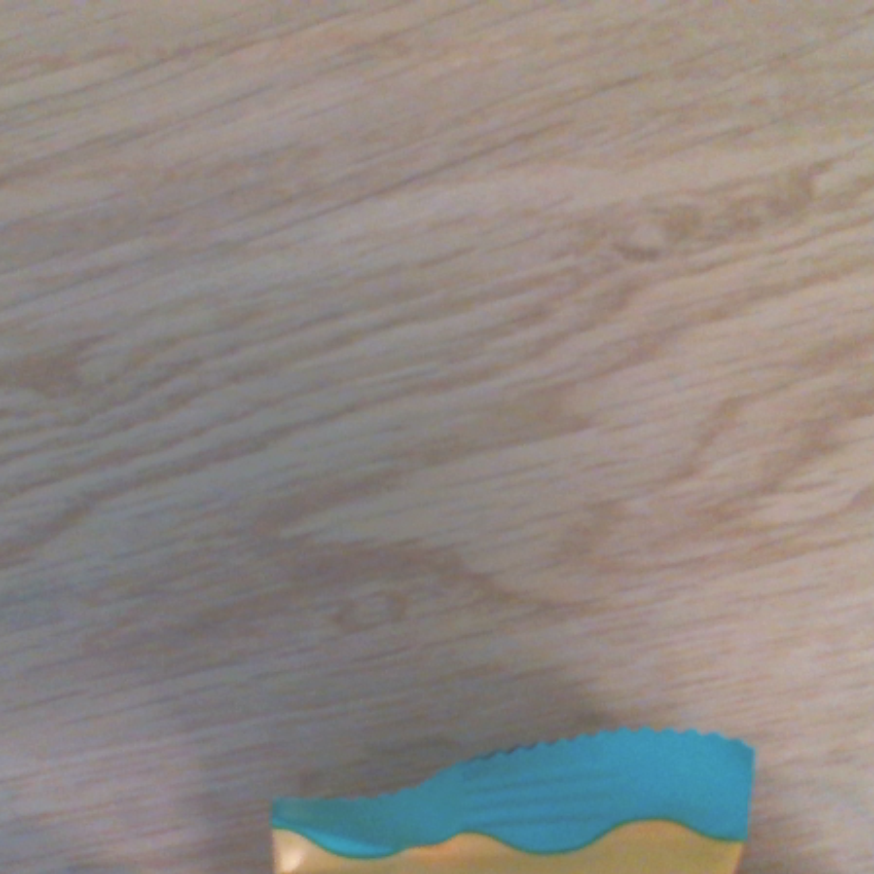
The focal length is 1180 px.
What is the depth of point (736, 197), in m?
0.153
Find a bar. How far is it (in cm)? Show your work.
Pixel: (514, 847)
Edges: (273, 831), (748, 831)
Span in the image = 748 - 273 = 475 px
Actual span: about 5.3 cm
Distance from the camera = focal length * actual span / span in the image = 1180 * 5.3 / 475 = 13.2 cm
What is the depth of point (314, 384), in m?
0.152
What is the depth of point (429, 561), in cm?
15.0
